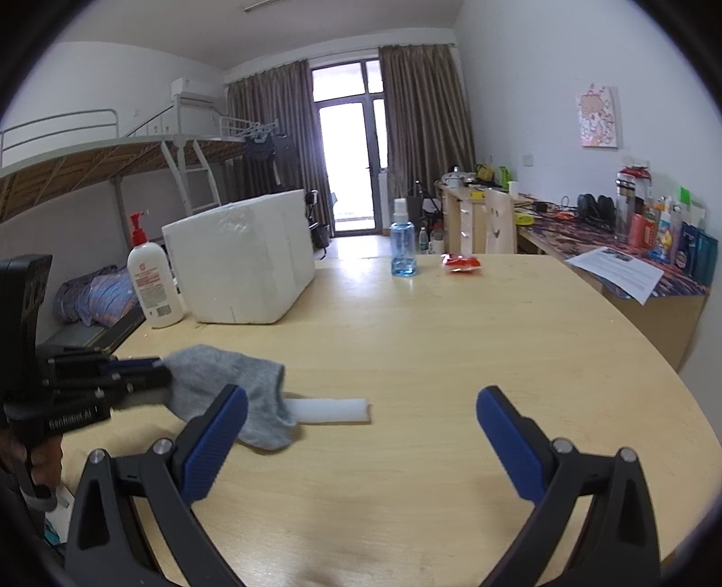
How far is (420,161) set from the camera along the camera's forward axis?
308.3cm

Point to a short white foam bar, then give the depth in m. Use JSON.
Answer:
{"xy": [330, 410], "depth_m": 0.210}

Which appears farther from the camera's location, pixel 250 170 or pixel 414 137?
pixel 250 170

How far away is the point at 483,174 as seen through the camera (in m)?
2.31

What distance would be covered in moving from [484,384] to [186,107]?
396.7 cm

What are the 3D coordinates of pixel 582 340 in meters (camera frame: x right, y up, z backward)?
(0.260, -0.039, -0.247)

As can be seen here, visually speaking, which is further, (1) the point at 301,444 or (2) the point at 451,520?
(1) the point at 301,444

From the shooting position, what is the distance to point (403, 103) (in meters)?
2.76

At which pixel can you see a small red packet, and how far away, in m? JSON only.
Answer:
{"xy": [463, 263], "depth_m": 0.432}

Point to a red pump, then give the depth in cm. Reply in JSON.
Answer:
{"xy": [138, 236], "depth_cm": 31.7}

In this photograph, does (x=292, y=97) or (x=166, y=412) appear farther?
(x=292, y=97)

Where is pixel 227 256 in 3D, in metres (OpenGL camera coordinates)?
(-0.169, 0.064, -0.315)

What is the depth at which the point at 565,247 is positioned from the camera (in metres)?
0.54

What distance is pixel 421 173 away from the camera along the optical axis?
3148 mm

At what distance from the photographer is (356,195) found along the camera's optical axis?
361.5 centimetres

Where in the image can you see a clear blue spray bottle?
(403, 249)

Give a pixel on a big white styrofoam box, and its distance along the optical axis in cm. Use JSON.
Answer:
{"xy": [244, 262], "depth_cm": 31.5}

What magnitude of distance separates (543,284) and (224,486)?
48.9cm

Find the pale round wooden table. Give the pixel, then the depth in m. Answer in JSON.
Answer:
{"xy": [429, 343], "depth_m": 0.287}

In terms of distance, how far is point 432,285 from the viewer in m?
0.42

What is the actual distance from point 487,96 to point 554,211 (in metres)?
2.02

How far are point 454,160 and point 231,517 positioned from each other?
3731 mm

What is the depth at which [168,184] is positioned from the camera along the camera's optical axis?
2331mm
